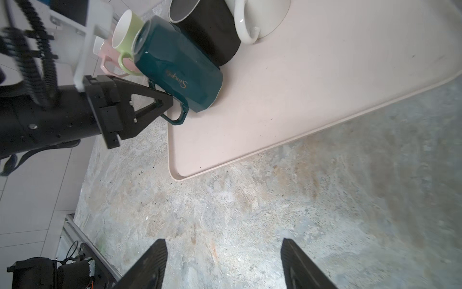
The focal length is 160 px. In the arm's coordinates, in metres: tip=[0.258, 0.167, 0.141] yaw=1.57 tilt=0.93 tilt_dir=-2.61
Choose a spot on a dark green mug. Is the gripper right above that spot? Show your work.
Dark green mug: at (170, 60)
Going straight down, the gripper lands at: (280, 227)
Offset right in the picture ≈ -0.091 m
Offset up in the picture ≈ 0.195 m
Picture right, in the arm's axes = (cos(yaw), sin(yaw)) = (cos(1.57), sin(1.57)) = (0.001, 1.000)
Picture up, in the arm's axes = (-sin(yaw), cos(yaw)) = (-1.000, 0.001)
Move = offset right * picture right + offset up * picture up = -0.091 * (0.001, 1.000) + 0.195 * (-1.000, 0.001) = (-0.195, -0.091) m
New position = tip + move = (0.258, 0.167) + (-0.195, -0.091) = (0.063, 0.076) m
Distance to move = sqrt((-0.195)^2 + (-0.091)^2) = 0.215 m
Lined up (within 0.02 m)? 0.215 >= 0.02, so no
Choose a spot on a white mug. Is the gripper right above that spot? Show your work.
White mug: at (265, 13)
Going straight down, the gripper lands at: (280, 227)
Offset right in the picture ≈ 0.020 m (measured parallel to the ground, though from here the point appears left of the landing spot)
Offset up in the picture ≈ 0.268 m
Picture right, in the arm's axes = (cos(yaw), sin(yaw)) = (cos(1.57), sin(1.57)) = (0.001, 1.000)
Picture up, in the arm's axes = (-sin(yaw), cos(yaw)) = (-1.000, 0.001)
Move = offset right * picture right + offset up * picture up = 0.020 * (0.001, 1.000) + 0.268 * (-1.000, 0.001) = (-0.268, 0.020) m
New position = tip + move = (0.258, 0.167) + (-0.268, 0.020) = (-0.010, 0.187) m
Distance to move = sqrt((-0.268)^2 + 0.020^2) = 0.269 m
Lined up (within 0.02 m)? 0.269 >= 0.02, so no
